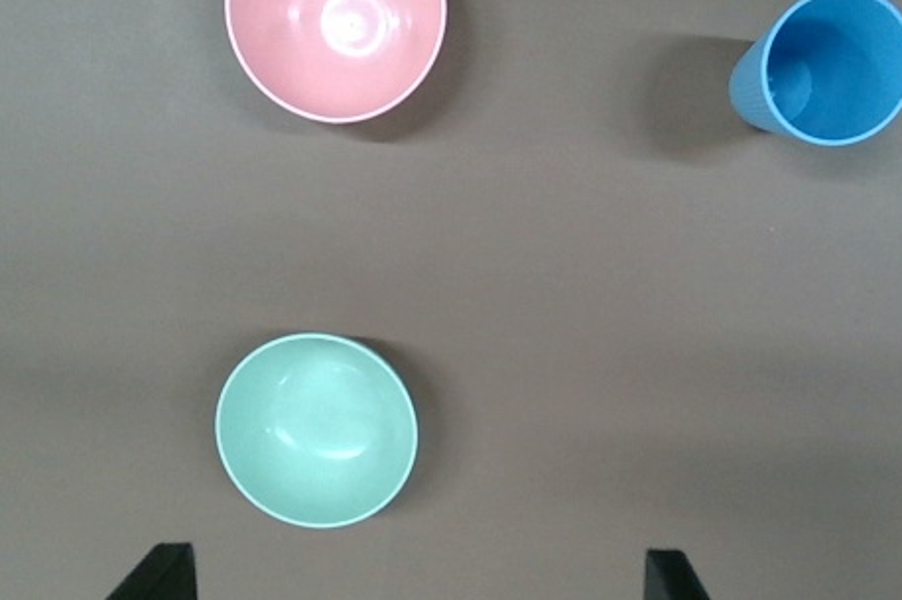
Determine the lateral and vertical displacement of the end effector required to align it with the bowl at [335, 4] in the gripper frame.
81 millimetres to the left, then 208 millimetres up
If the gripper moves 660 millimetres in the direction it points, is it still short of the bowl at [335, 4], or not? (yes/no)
No
